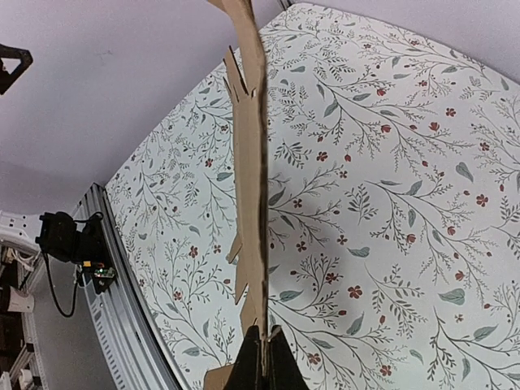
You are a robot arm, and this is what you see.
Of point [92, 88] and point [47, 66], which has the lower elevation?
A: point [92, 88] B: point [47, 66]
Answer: A
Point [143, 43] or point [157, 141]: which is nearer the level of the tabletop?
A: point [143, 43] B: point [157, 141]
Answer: B
